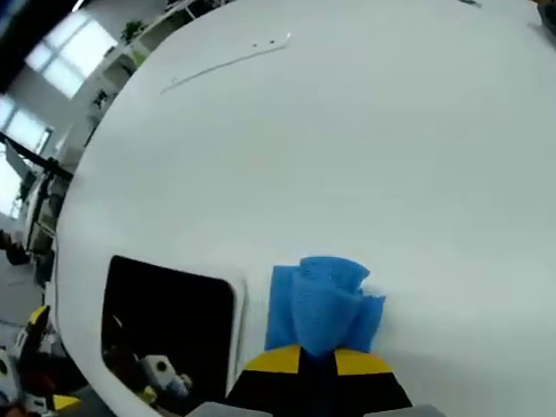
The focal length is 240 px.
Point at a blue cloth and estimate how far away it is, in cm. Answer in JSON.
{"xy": [320, 311], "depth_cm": 10.3}
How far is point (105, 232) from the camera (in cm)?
28.3
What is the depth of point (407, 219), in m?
0.159
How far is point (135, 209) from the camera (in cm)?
26.4
